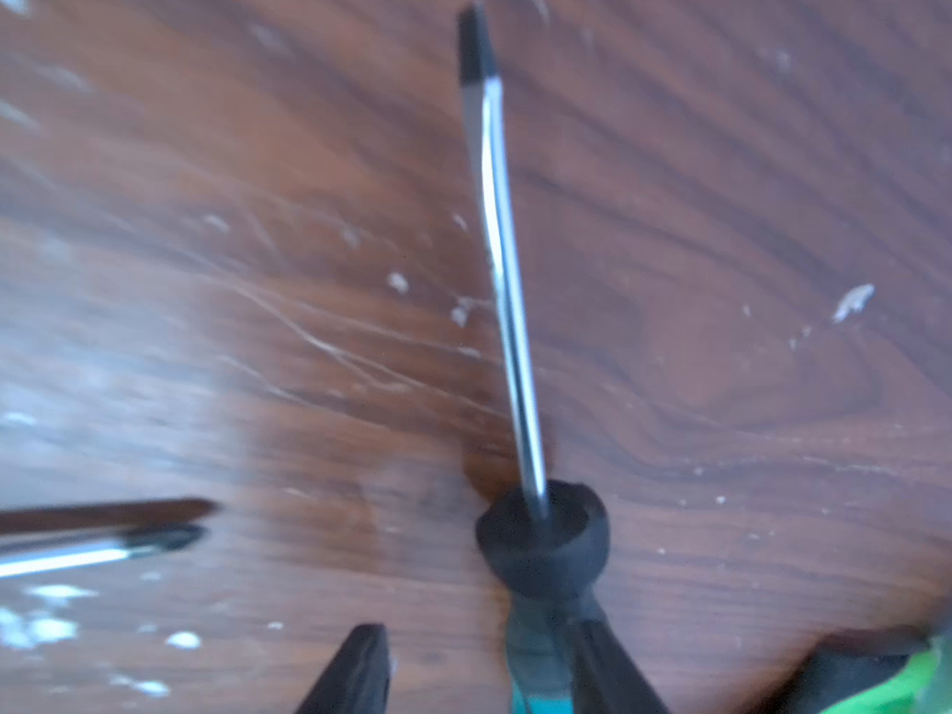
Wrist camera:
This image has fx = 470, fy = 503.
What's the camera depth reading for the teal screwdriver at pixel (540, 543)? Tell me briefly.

Depth: 9.9 centimetres.

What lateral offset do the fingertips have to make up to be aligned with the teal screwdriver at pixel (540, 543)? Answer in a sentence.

It comes to 1.6 centimetres right.

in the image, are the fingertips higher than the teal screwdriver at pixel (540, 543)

No.

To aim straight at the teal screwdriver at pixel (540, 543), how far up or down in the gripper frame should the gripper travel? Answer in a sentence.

Offset is 1.6 centimetres up.

